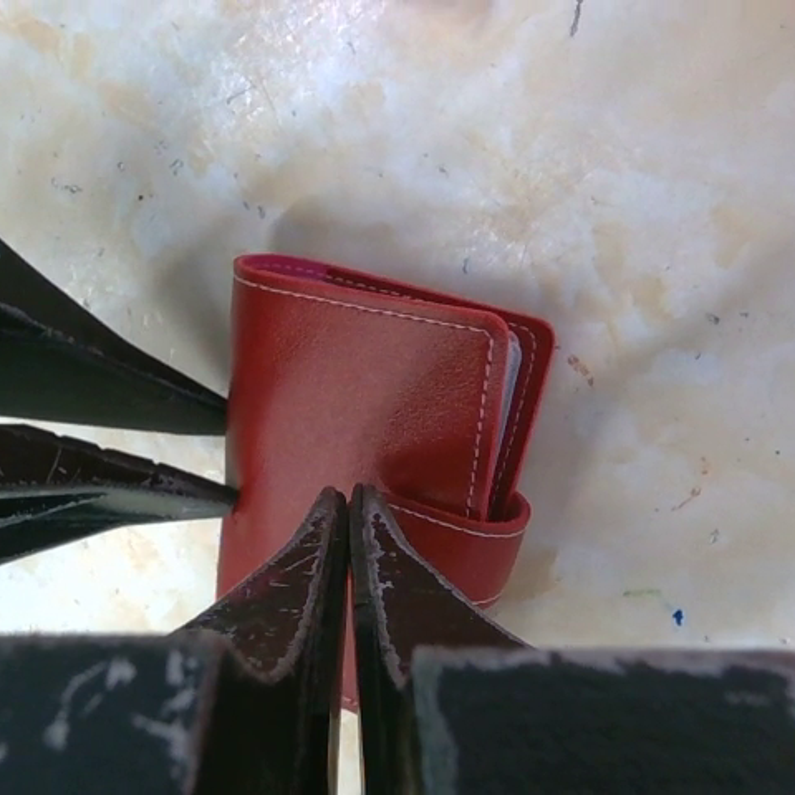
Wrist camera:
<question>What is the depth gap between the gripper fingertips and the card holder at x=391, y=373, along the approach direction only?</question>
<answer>0.019 meters</answer>
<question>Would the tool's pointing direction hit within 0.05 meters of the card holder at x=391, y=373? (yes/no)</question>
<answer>yes</answer>
